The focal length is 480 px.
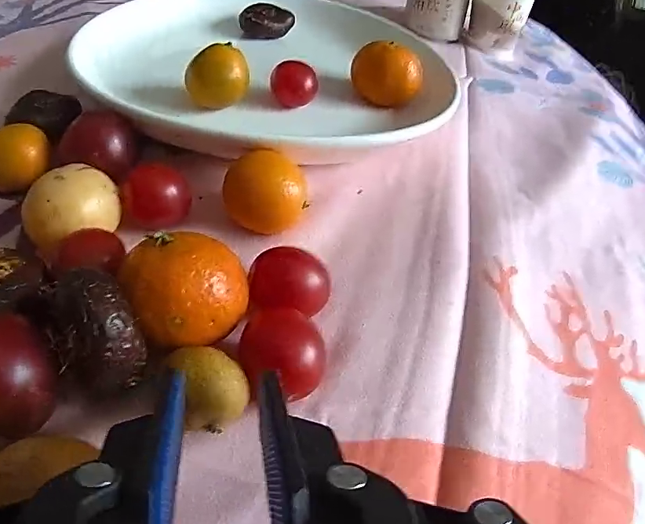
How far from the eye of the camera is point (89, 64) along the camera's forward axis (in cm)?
25.5

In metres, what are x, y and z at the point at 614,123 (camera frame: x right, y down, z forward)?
(0.271, -0.121, 0.369)

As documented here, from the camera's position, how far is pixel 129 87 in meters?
0.273

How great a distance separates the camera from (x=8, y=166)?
0.190m

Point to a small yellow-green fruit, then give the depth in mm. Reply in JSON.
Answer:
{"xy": [216, 387], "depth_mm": 138}

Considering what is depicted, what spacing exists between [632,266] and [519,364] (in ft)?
0.426

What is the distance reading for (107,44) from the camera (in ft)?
0.943

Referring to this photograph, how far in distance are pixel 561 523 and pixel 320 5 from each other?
40.5 cm

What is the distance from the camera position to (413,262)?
8.54 inches

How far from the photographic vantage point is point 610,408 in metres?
0.180

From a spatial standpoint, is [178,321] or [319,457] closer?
[319,457]

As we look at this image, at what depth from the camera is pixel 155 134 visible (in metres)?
0.219

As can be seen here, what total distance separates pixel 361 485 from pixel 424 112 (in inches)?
9.89

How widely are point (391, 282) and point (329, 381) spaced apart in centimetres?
5.7

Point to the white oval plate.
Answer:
[141,105]

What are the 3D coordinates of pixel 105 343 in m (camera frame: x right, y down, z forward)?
(-0.061, 0.024, 0.126)

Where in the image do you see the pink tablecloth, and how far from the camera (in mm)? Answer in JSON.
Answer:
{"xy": [494, 238], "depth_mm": 237}

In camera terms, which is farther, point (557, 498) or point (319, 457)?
point (557, 498)

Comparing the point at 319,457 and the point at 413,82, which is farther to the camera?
the point at 413,82

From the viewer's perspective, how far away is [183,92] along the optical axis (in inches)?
11.04
